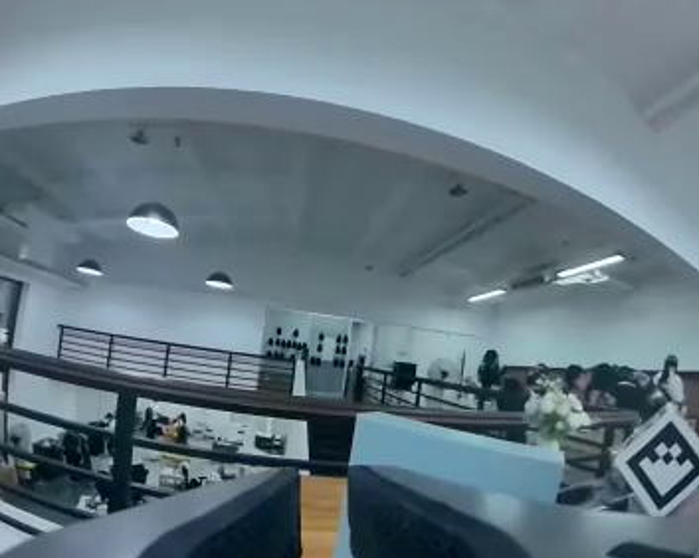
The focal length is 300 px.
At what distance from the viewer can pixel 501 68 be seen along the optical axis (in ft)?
4.964

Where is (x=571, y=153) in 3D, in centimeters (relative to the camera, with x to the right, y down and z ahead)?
(124.4, -73.3, 147.3)

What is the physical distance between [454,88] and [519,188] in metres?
0.610

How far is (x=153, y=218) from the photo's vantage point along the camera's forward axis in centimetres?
235.2

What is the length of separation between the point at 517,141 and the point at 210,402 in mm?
1754

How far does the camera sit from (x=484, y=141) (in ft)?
4.241

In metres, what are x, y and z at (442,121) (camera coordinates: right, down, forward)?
(0.414, -0.698, 1.259)

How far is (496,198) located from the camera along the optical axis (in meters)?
3.791

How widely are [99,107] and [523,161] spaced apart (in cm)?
198.6

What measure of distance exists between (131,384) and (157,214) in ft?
6.892

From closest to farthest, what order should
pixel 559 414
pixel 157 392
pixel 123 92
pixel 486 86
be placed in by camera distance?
pixel 559 414 → pixel 157 392 → pixel 123 92 → pixel 486 86

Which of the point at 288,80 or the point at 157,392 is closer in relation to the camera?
the point at 157,392

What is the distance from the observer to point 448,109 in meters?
1.291

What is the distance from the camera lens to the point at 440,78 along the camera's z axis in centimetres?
134.2

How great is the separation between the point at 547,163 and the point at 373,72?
3.129ft

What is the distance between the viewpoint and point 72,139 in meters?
2.662

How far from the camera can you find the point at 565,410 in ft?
2.291

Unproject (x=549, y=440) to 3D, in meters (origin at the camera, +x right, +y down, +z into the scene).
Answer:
(0.616, 0.461, 0.741)

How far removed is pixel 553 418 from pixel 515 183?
1198 millimetres

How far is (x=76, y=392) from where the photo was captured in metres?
5.275

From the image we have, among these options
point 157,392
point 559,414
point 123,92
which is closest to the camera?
point 559,414

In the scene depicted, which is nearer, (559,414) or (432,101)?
(559,414)
